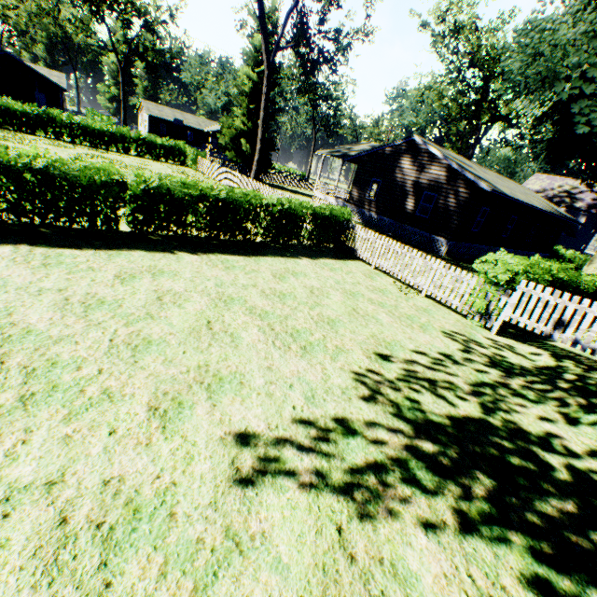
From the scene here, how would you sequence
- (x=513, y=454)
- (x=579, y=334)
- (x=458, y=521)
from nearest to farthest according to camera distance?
1. (x=458, y=521)
2. (x=513, y=454)
3. (x=579, y=334)

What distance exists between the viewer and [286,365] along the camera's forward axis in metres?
5.19

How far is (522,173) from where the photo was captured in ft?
249

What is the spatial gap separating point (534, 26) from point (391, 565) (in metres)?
29.3

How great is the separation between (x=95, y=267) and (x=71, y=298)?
1.54m

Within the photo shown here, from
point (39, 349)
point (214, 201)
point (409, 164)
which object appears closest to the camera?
point (39, 349)

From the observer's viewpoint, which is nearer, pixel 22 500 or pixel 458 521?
pixel 22 500

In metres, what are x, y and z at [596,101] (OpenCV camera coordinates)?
(15.58, -10.32, 15.61)

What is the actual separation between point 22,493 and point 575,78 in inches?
1027

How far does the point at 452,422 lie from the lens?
16.1 feet

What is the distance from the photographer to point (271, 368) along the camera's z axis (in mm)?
4996

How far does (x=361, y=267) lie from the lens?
483 inches

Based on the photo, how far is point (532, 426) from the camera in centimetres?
532

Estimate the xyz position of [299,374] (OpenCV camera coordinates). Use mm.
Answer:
(24, 1284, 5043)

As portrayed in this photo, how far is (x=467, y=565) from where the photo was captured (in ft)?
9.79

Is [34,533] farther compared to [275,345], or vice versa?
[275,345]

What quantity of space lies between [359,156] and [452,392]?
23.0 meters

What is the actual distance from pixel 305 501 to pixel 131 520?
5.42ft

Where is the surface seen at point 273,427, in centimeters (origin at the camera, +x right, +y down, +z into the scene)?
(-32, 170, 392)

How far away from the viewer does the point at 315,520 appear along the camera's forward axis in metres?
3.01

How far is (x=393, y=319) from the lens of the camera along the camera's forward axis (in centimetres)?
816

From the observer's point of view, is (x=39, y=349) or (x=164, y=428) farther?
(x=39, y=349)

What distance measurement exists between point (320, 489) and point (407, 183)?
22212mm
